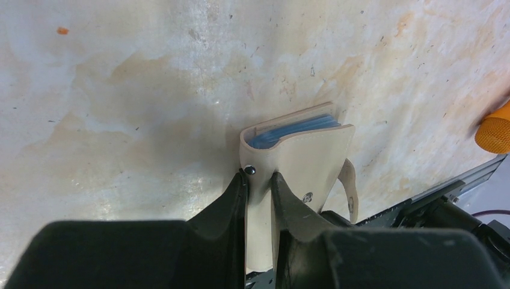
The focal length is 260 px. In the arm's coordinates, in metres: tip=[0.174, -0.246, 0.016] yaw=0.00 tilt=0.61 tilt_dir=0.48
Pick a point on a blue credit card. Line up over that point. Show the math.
Blue credit card: at (266, 139)
Where the gripper would land: (259, 178)
Gap right in the image ≈ 0.005 m
Gap up in the image ≈ 0.024 m
Image right, in the arm's axes = (cos(yaw), sin(yaw)) = (cos(0.00), sin(0.00)) = (1.000, 0.000)
Image up, in the arm's axes = (-sin(yaw), cos(yaw)) = (0.000, 1.000)
Move = gap right × image right + gap up × image up = 0.005 × (1.000, 0.000) + 0.024 × (0.000, 1.000) = (0.005, 0.024) m
Target = tip + move = (0.174, -0.246) + (0.005, 0.024) = (0.179, -0.222) m
Distance to move = √(0.005² + 0.024²) = 0.025 m
Lined up before moving (within 0.02 m)? 0.025 ≥ 0.02, so no
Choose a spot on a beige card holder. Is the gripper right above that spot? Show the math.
Beige card holder: at (307, 156)
Where the gripper would land: (259, 178)
Gap right in the image ≈ 0.029 m
Gap up in the image ≈ 0.009 m
Image right, in the arm's axes = (cos(yaw), sin(yaw)) = (cos(0.00), sin(0.00)) = (1.000, 0.000)
Image up, in the arm's axes = (-sin(yaw), cos(yaw)) = (0.000, 1.000)
Move = gap right × image right + gap up × image up = 0.029 × (1.000, 0.000) + 0.009 × (0.000, 1.000) = (0.029, 0.009) m
Target = tip + move = (0.174, -0.246) + (0.029, 0.009) = (0.203, -0.237) m
Distance to move = √(0.029² + 0.009²) = 0.030 m
Lined up (within 0.02 m)? 0.030 ≥ 0.02, so no
